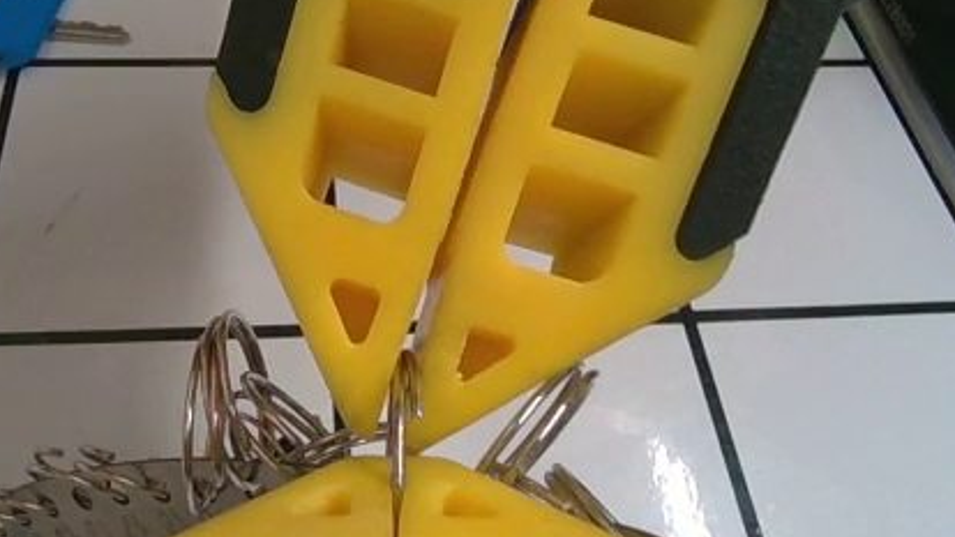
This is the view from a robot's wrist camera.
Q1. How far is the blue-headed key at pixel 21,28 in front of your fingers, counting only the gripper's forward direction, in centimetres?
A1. 21.9 centimeters

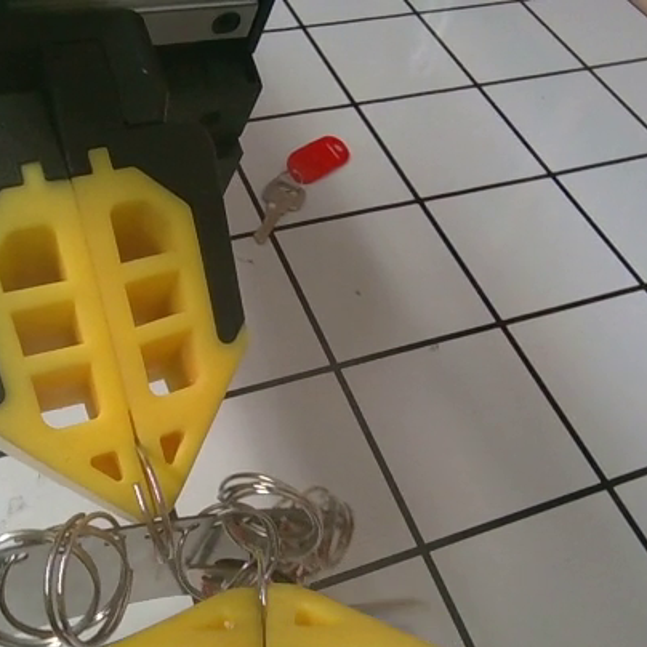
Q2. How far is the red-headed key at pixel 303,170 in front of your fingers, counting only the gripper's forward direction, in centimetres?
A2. 34.6 centimeters

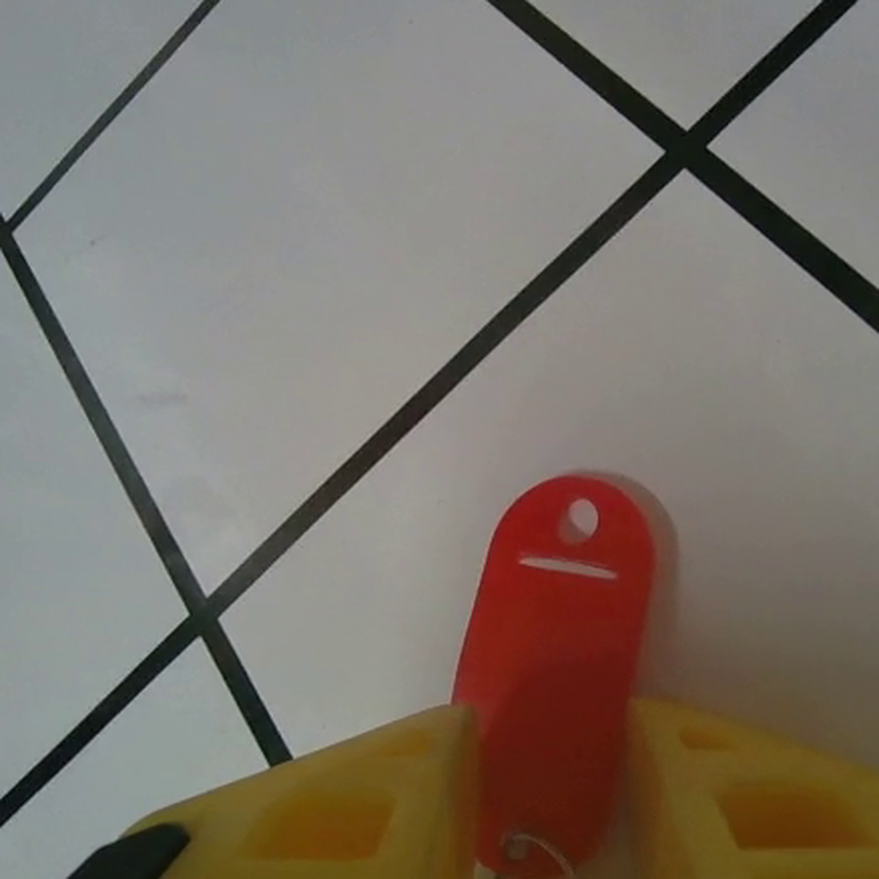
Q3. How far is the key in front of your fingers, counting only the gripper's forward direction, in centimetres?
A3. 0.7 centimeters

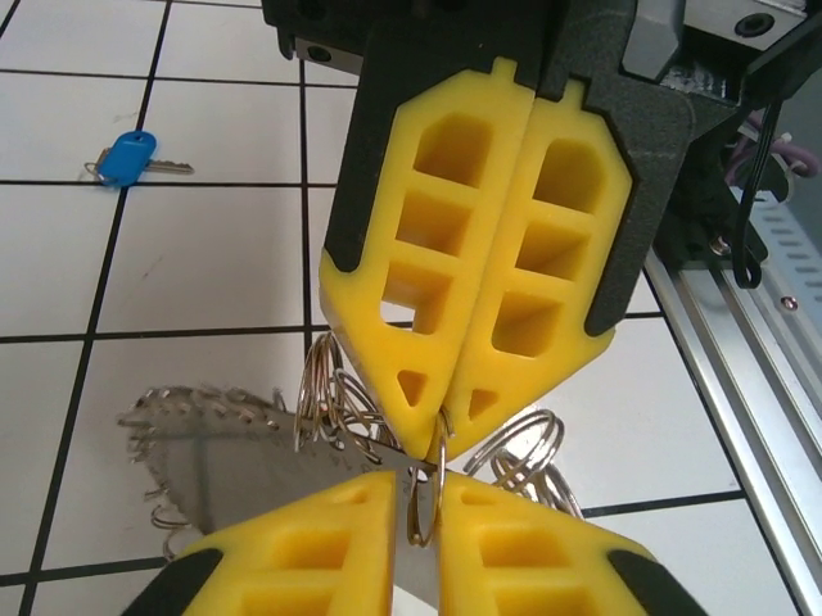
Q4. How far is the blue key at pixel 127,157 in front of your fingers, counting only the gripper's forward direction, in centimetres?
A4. 23.0 centimeters

